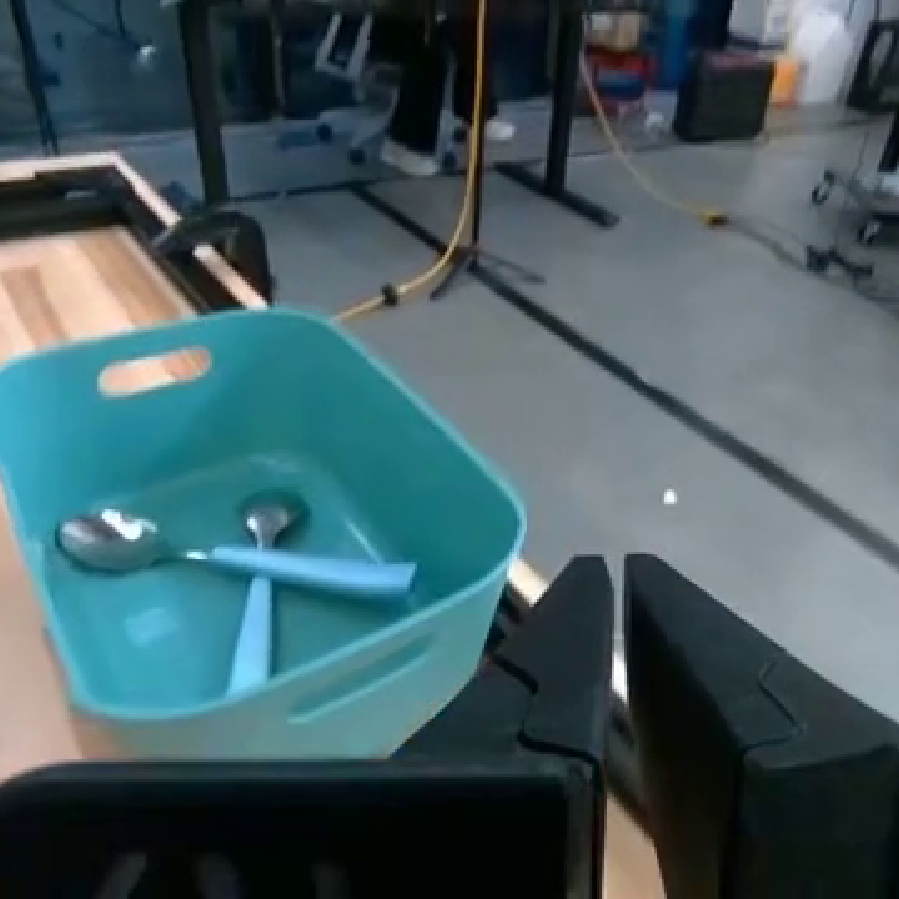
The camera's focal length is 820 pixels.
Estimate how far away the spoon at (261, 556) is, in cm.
34.6
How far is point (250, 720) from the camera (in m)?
0.216
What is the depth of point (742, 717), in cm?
6.3
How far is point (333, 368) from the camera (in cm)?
36.7
